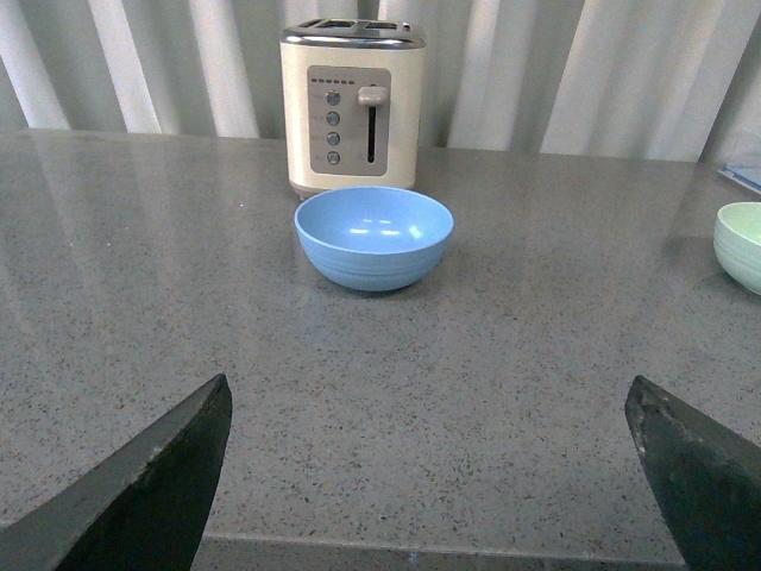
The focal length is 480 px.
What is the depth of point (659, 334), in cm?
36.6
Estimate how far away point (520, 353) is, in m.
0.34
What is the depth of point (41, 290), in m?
0.39
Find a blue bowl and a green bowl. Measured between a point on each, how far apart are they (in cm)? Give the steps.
Blue bowl: pixel (375, 237), depth ~ 46.1 cm
Green bowl: pixel (741, 244), depth ~ 39.8 cm
Difference in the image plane ~ 31.1 cm
Depth difference = 46.1 - 39.8 = 6.3 cm
Total distance = sqrt(difference in the image plane**2 + depth difference**2) = sqrt(31.1**2 + 6.3**2) = 31.7 cm
